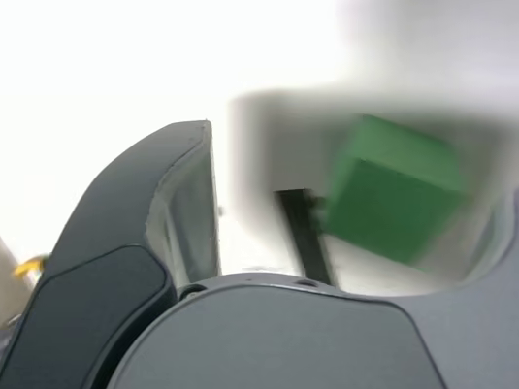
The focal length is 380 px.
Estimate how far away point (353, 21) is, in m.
0.150
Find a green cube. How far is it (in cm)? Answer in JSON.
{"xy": [397, 190], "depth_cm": 13.6}
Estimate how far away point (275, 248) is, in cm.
22.9
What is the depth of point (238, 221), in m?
0.228
